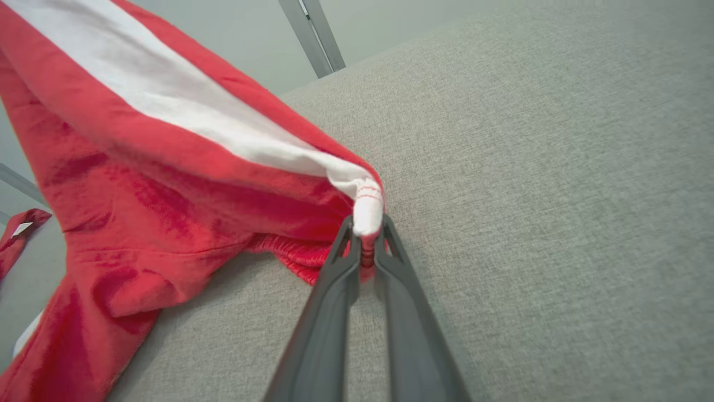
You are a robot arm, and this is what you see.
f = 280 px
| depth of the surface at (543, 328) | 10.2 cm |
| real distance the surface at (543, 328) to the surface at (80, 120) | 21.2 cm |
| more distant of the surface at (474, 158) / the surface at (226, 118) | The surface at (474, 158) |
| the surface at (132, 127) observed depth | 11.3 cm |
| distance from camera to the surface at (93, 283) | 13.8 cm |
